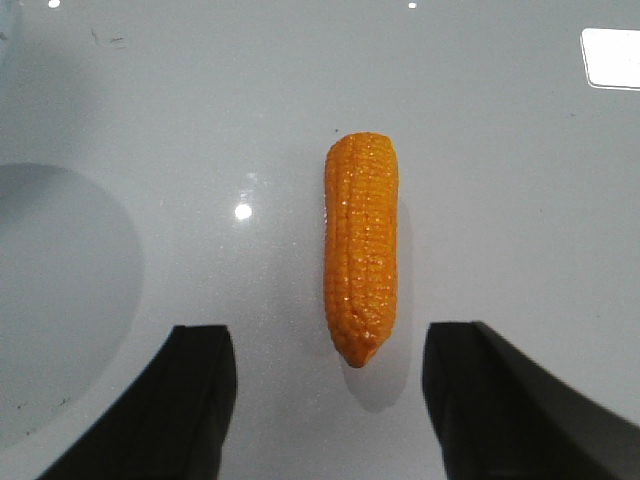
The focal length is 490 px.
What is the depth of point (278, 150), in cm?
33.9
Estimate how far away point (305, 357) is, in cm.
26.9
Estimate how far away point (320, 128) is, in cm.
34.7
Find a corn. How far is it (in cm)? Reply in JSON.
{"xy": [361, 170], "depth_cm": 27.2}
